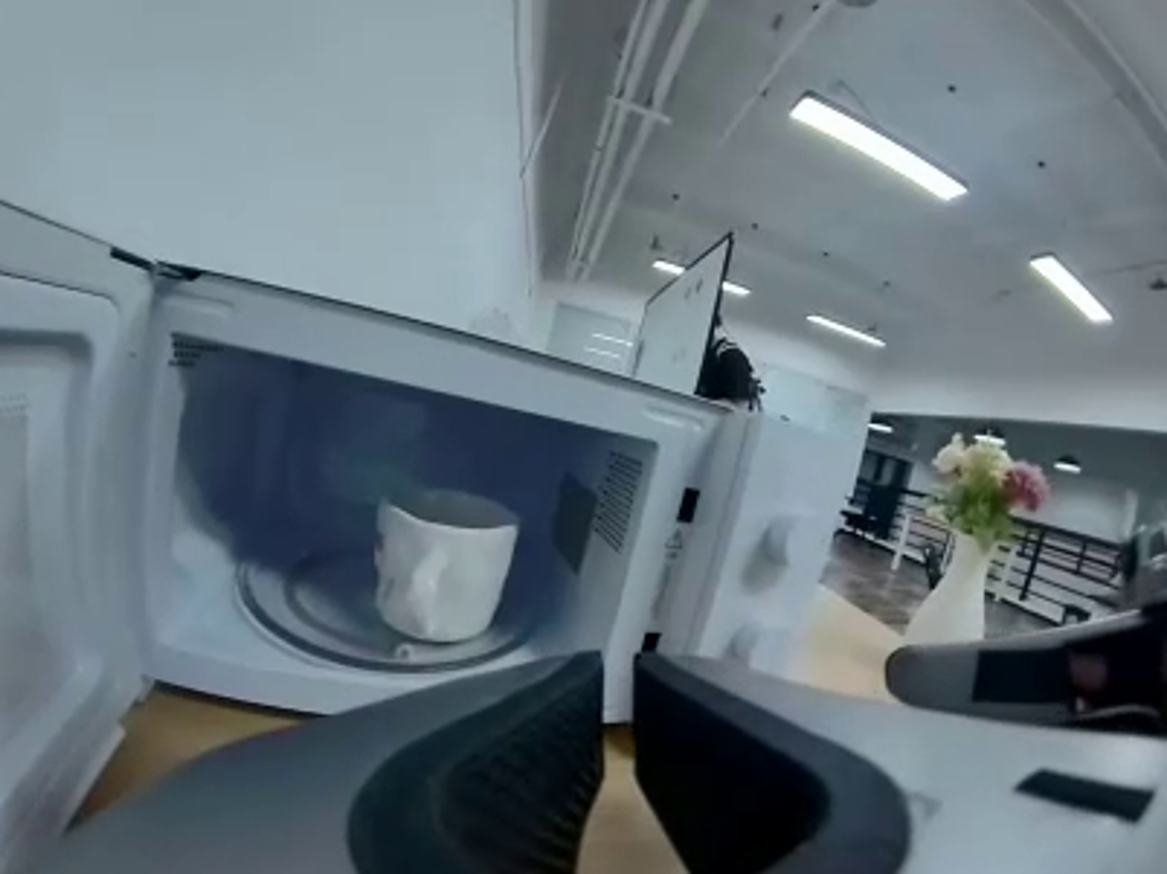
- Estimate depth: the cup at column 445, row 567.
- 0.262 m.
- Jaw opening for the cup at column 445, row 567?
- 0.090 m.
